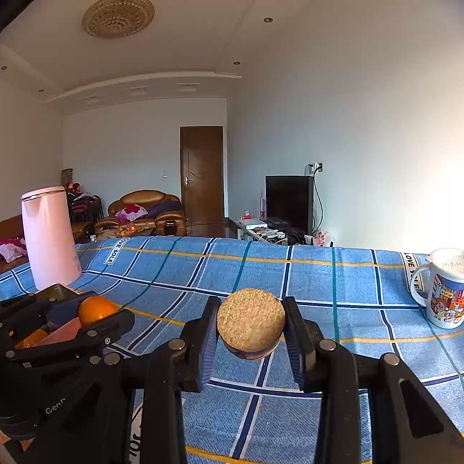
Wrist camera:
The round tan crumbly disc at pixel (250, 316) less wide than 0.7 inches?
no

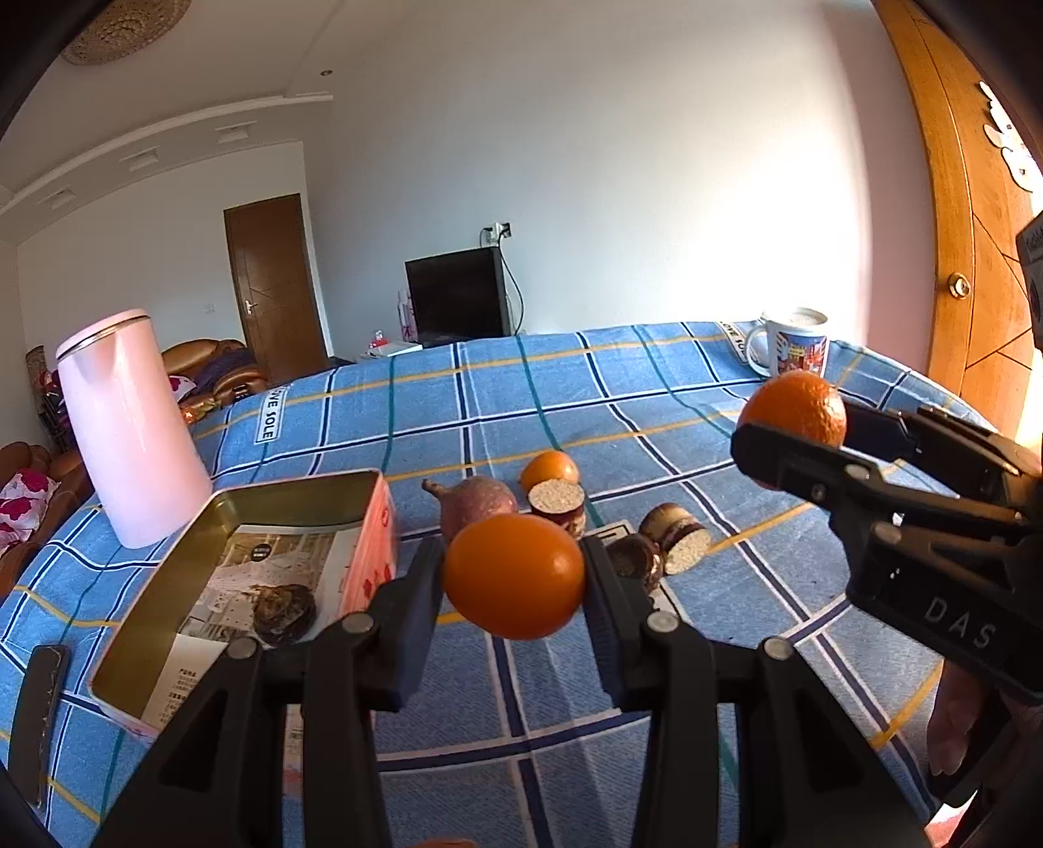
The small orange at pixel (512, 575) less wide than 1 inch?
no

